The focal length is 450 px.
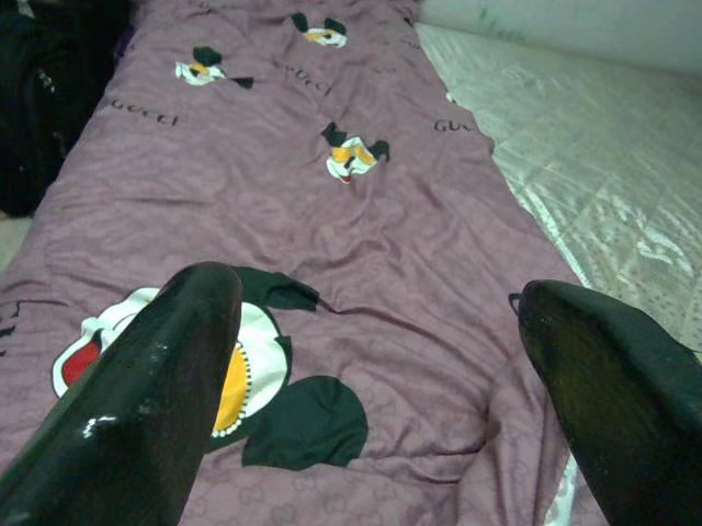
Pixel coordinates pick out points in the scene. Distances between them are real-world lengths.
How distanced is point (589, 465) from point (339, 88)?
82.9cm

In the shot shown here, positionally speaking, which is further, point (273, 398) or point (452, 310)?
point (452, 310)

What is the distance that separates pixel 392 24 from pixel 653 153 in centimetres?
69.1

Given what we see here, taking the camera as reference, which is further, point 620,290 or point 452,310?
point 620,290

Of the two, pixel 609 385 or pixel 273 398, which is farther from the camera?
pixel 273 398

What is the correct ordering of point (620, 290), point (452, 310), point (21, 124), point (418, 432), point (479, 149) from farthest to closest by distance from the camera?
point (21, 124), point (479, 149), point (620, 290), point (452, 310), point (418, 432)

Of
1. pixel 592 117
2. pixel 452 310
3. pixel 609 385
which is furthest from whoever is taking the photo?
pixel 592 117

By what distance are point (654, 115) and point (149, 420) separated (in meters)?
1.449

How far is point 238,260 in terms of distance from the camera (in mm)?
484

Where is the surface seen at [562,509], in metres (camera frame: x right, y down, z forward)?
(0.136, 0.162, 0.290)

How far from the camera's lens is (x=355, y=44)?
98.5 cm

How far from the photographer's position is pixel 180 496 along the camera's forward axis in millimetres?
72

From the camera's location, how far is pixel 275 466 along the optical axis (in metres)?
0.332

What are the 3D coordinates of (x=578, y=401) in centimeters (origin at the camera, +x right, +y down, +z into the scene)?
(3.9, 2.5, 7.8)

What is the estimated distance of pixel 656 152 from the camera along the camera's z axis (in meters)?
0.991

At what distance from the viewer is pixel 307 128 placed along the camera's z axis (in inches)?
27.83

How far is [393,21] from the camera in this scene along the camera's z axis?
3.748 feet

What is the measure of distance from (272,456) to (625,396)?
32.1 cm

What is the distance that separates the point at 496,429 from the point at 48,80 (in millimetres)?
1027

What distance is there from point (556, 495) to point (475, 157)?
1.792 feet

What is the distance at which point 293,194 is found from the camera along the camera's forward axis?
58.9 centimetres

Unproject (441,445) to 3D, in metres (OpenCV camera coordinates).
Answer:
(0.072, 0.151, 0.366)

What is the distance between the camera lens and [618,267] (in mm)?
650
